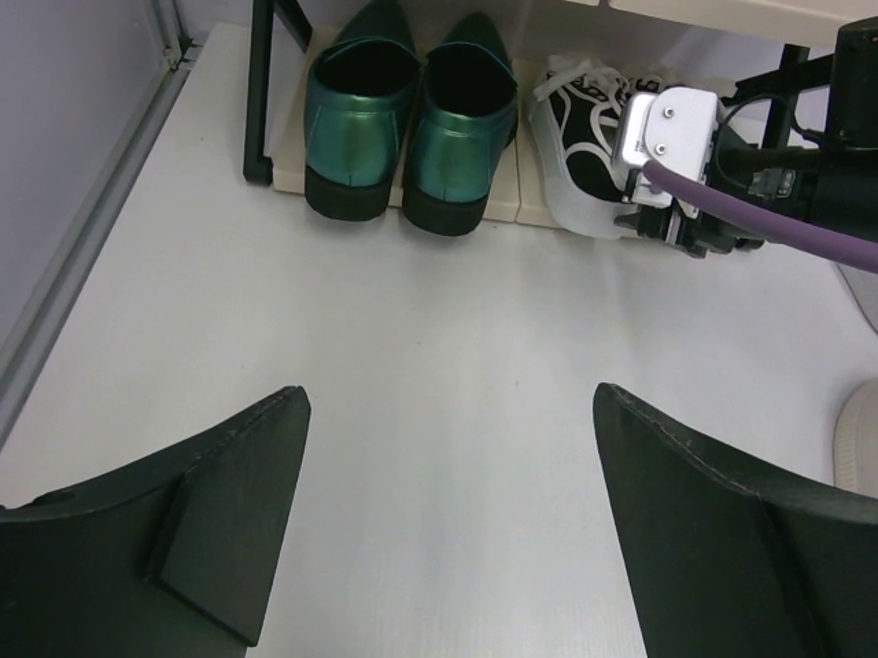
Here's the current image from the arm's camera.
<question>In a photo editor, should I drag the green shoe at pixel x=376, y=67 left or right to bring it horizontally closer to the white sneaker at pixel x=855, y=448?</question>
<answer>Right.</answer>
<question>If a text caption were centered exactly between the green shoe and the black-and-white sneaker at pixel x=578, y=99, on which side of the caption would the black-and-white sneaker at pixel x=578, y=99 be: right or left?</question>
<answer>Right.</answer>
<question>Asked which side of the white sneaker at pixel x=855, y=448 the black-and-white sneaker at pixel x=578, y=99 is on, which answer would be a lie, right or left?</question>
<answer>Right.</answer>
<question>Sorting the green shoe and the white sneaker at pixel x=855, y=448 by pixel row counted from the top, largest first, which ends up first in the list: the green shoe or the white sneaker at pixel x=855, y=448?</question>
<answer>The white sneaker.</answer>
